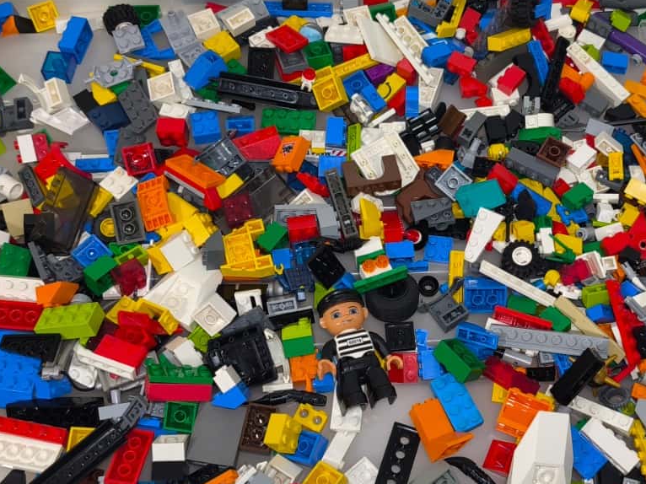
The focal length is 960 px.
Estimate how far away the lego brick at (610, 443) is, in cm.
50.0
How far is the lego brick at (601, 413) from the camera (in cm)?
52.2
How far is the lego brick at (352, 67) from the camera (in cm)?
62.3
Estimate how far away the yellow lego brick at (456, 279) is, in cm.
55.7
